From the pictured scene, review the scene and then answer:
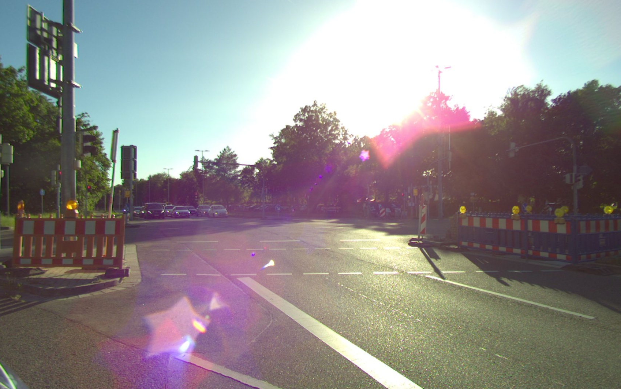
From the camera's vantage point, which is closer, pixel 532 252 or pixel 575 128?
pixel 532 252

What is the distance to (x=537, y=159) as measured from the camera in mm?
45383

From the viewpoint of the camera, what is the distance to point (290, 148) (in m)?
57.4

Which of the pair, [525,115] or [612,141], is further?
[525,115]

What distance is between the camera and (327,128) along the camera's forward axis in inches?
2498

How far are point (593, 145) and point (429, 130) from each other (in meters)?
18.8

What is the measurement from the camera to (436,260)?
30.2 feet

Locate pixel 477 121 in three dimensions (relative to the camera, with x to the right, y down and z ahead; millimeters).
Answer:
(22252, -9460, 49732)

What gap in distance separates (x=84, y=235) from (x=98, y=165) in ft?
187

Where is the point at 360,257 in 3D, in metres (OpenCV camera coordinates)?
(1.32, 1.63, 9.71)

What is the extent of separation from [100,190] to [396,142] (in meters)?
45.4

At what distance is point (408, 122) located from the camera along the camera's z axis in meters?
60.4

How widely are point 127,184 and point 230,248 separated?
99.7 feet

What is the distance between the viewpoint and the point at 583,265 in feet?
25.0

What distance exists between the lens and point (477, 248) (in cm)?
1015

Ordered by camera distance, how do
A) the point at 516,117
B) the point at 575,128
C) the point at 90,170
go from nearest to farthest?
the point at 90,170 < the point at 575,128 < the point at 516,117

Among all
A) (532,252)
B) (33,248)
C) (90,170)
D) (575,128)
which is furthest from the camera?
(575,128)

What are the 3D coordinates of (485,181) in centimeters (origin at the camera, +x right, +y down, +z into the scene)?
(2278, -167, 4841)

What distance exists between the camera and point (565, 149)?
4736 centimetres

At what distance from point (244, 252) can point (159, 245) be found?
4040 millimetres

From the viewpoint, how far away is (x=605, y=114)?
45.3 meters

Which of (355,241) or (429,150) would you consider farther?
(429,150)

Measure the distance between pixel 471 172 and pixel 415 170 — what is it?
7.73m
